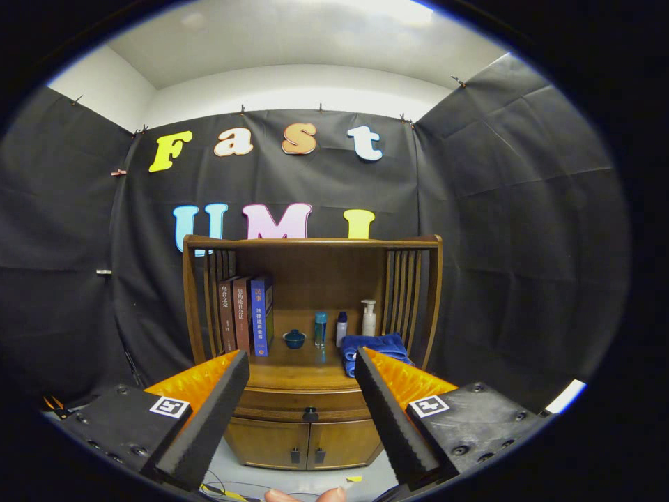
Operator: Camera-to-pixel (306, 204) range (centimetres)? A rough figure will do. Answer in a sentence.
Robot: Its depth is about 114 centimeters.
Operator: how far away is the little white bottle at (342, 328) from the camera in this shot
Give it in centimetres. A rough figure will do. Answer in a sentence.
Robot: It's 74 centimeters away.
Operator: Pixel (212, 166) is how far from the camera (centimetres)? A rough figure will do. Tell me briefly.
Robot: Roughly 111 centimeters.
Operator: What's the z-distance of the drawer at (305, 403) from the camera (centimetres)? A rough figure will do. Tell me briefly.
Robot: About 43 centimeters from the camera.
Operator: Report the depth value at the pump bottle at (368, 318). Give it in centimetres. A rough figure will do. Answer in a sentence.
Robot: The camera is 76 centimeters from the pump bottle at (368, 318).
